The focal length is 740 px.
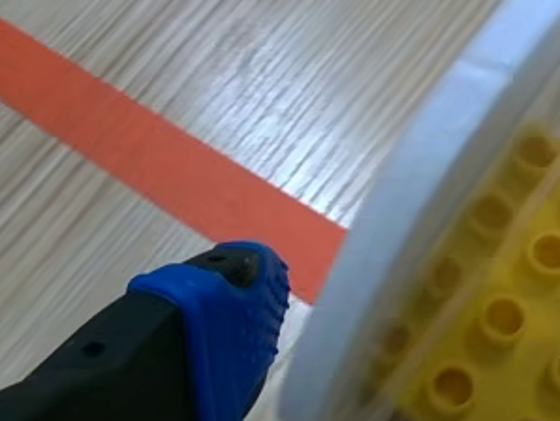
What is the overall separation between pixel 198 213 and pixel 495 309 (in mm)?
81

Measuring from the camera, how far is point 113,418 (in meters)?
0.090

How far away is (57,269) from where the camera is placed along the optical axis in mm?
189

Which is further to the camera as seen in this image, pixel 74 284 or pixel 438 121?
pixel 74 284

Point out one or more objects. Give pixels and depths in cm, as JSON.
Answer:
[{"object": "white leaf disc", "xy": [487, 136], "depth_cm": 7.4}, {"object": "yellow brick", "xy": [534, 339], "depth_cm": 13.2}]

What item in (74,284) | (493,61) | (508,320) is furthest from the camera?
(74,284)

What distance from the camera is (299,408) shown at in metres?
0.093

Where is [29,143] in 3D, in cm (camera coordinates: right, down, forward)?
(-6.5, -1.7, 20.8)

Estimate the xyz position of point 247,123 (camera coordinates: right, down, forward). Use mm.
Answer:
(-8, -22, 196)

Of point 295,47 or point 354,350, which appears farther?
point 295,47

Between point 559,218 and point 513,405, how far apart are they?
38mm

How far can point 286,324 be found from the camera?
0.554 feet

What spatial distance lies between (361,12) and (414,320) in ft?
0.397

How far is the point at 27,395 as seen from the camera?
83 millimetres

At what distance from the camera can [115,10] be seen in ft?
0.734

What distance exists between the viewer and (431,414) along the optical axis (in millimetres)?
132

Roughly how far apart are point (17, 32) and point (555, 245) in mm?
166

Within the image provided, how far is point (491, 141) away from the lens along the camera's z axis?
0.252ft
